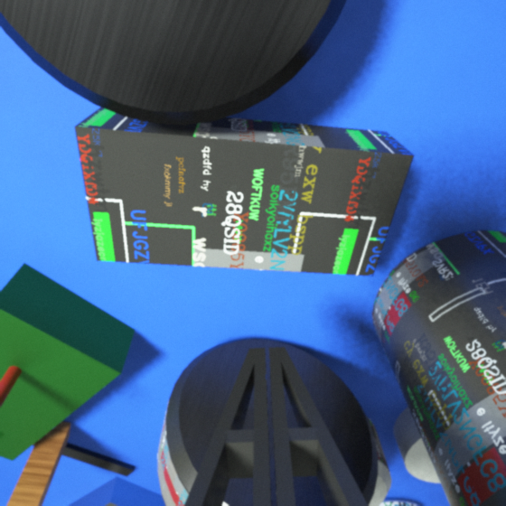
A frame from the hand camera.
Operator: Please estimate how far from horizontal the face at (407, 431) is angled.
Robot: About 90°
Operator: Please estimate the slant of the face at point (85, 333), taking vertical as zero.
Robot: About 0°
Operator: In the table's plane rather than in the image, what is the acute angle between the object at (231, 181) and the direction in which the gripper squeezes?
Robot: About 8°
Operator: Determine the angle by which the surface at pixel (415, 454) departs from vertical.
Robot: About 90°
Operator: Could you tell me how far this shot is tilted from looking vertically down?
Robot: About 34°
